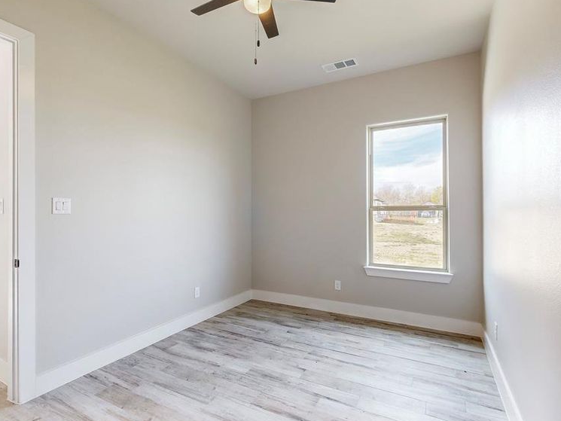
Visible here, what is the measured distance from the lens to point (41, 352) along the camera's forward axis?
2.07 m

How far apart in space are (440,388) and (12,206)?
3320 mm

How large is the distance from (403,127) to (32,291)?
13.2ft

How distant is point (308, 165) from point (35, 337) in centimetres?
345

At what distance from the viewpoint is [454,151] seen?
348 cm

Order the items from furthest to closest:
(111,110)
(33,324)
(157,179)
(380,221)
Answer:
(380,221), (157,179), (111,110), (33,324)

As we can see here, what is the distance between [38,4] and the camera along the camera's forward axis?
6.79ft

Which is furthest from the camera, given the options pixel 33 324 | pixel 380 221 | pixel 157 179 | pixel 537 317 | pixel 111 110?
pixel 380 221

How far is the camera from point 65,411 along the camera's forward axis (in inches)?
74.7

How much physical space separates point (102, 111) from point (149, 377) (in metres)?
2.24

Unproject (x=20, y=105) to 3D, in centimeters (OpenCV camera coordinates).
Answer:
(-178, -72, 196)

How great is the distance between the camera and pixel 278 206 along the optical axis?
14.8ft

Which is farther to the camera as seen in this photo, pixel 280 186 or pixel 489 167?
pixel 280 186

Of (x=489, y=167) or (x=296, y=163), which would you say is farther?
(x=296, y=163)

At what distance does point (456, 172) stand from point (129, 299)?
142 inches

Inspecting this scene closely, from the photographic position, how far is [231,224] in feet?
14.0

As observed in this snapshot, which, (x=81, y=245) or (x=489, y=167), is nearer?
(x=81, y=245)

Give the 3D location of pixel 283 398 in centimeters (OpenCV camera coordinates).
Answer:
(1, 133, 216)

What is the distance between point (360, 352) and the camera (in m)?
2.94

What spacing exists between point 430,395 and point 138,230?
2.75m

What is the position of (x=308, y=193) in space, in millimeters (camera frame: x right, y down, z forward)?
(373, -232, 4294)

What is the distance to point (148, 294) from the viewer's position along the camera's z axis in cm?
295

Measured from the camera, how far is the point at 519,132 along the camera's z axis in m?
1.85
